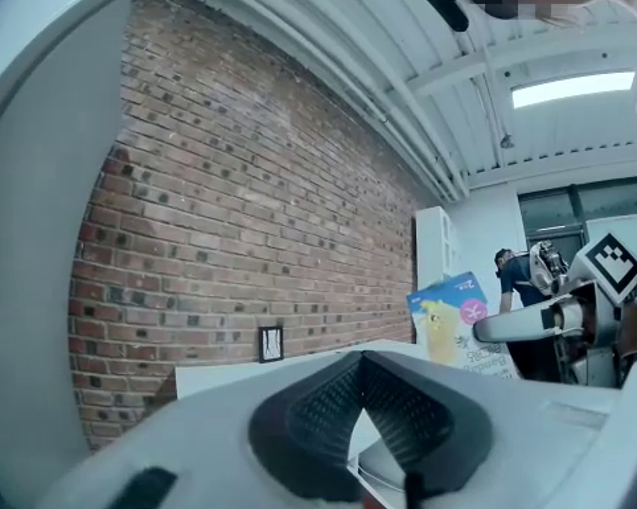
Q: Say the depth of the surface at (418, 368).
A) 0.15 metres
B) 0.08 metres
A: B)
Q: Between the surface at (379, 239) and the surface at (247, 306), which is at greater depth?
A) the surface at (379, 239)
B) the surface at (247, 306)
A: A)
Q: Figure out the depth difference between the surface at (434, 222) and the closer surface at (375, 262)
A) 0.87 metres
B) 0.26 metres
C) 0.47 metres
A: B)
Q: From this vantage point, how far off is the surface at (368, 229)?
A) 1.39 metres
B) 2.66 metres
A: A)
Q: I'd like the distance from the camera to the surface at (393, 411).
A) 0.07 metres
B) 0.32 metres
C) 0.67 metres
D) 0.15 metres
A: A)
Q: How far is it from the surface at (368, 229) over to the surface at (247, 306)?
A) 0.64 metres
B) 0.95 metres
A: B)
Q: dist the surface at (418, 368) to the surface at (375, 262)?
A) 1.38 metres
B) 1.98 metres
A: A)
